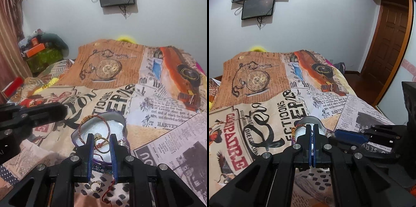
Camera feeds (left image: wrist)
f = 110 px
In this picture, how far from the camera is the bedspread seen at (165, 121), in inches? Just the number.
8.1
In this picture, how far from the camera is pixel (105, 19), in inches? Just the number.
42.3
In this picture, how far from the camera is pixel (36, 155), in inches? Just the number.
7.6
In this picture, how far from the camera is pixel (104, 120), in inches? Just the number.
8.0
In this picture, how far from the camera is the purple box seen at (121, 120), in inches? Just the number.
7.8
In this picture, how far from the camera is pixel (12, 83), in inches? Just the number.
35.0
